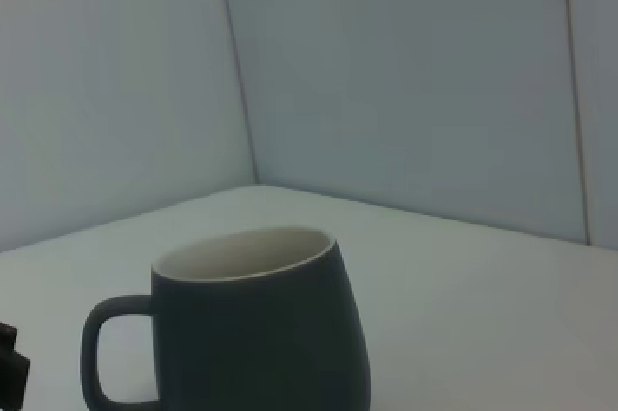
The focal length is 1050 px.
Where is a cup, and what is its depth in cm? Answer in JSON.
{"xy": [262, 356], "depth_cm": 43.2}
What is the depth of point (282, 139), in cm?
97.0
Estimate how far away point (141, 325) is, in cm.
65.7
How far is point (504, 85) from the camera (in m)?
0.709
